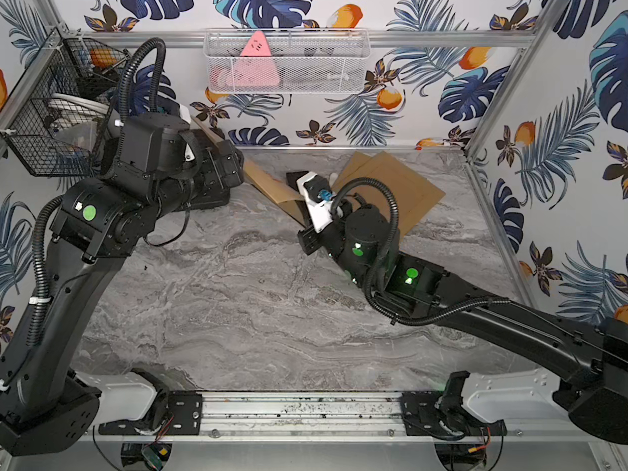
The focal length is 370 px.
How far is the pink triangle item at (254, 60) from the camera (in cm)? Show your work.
Endpoints: (254, 35), (254, 86)
Physical size ≈ 12.0 cm
Size in pixels = 86 − 35 = 51 px
Distance from the camera = focal length × physical size ÷ size in pixels = 370 × 12.0 ÷ 51 = 87.1 cm
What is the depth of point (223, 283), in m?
0.946
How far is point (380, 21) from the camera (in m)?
0.939
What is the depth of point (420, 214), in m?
1.075
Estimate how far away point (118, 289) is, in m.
0.935
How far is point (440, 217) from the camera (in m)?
1.081
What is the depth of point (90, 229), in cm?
37.3
